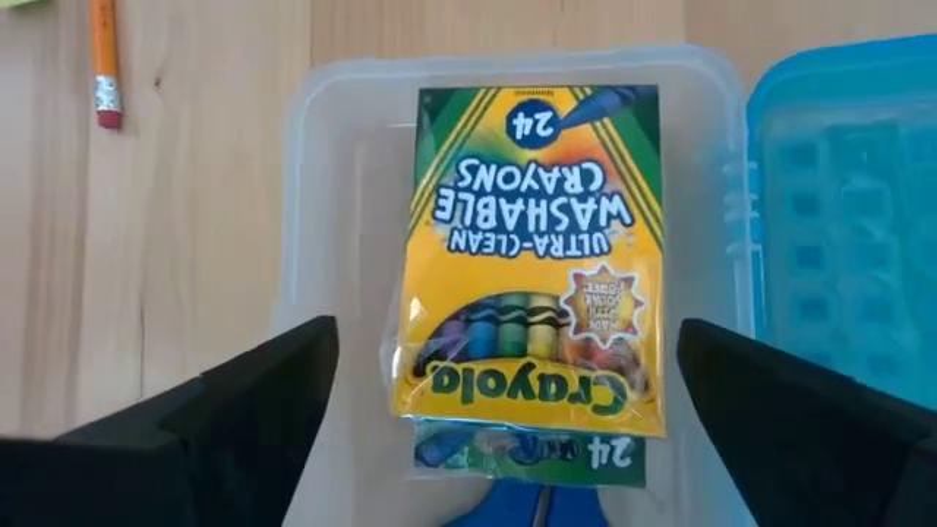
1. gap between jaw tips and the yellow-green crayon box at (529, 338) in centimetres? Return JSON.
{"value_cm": 1.2}
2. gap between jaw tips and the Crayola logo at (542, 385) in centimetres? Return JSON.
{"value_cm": 1.7}
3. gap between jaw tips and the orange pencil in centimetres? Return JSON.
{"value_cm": 18.4}
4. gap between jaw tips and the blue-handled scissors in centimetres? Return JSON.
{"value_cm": 7.5}
